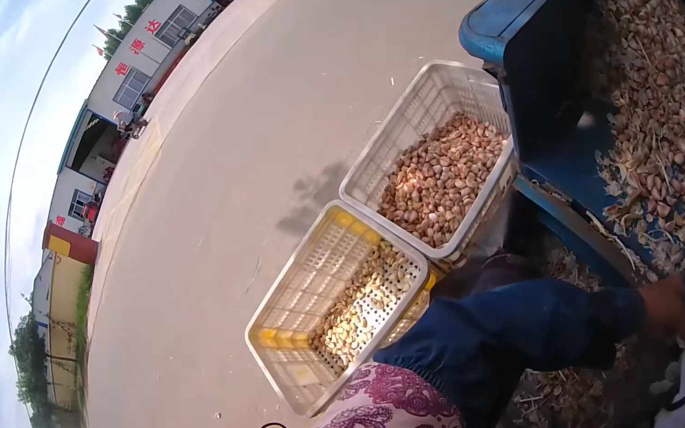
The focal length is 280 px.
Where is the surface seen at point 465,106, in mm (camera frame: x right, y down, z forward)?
(440, -396, 892)

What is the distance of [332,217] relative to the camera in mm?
815

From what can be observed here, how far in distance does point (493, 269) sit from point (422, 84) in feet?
2.205

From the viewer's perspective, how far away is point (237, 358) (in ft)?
4.158

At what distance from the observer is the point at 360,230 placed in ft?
3.115

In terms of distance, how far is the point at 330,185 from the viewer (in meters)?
1.324

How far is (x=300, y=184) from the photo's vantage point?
57.00 inches

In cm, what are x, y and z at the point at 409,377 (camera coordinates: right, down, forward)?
(4.5, 11.0, 16.3)

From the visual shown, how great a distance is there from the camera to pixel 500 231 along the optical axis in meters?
0.544

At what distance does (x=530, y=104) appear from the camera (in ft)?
1.293

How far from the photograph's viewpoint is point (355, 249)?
3.172 ft

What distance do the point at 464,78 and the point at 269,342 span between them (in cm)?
107.5

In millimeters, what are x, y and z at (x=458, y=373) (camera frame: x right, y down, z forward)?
(82, 109, 161)

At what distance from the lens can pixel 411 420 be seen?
0.421ft

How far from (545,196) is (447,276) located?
25.6cm
